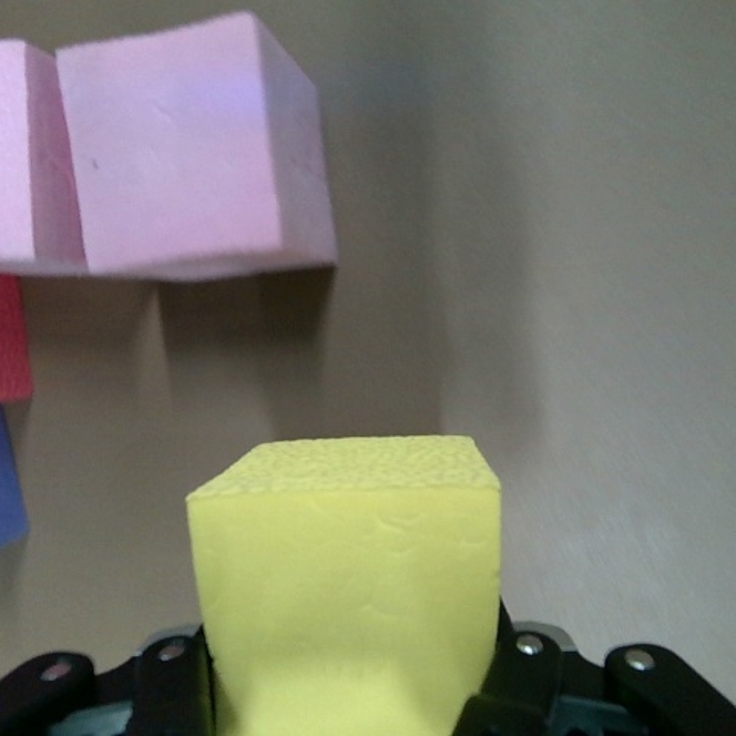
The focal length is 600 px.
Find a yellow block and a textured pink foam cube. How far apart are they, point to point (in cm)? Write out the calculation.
Yellow block: pixel (348, 552), depth ≈ 10.5 cm
Textured pink foam cube: pixel (195, 118), depth ≈ 16.1 cm
Offset in the image plane ≈ 11.2 cm
Depth offset = 16.1 − 10.5 = 5.6 cm
Straight-line distance = √(offset in the image plane² + depth offset²) = √(11.2² + 5.6²) = 12.5 cm
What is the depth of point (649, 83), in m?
0.20
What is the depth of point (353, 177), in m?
0.22
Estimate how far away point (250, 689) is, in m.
0.11
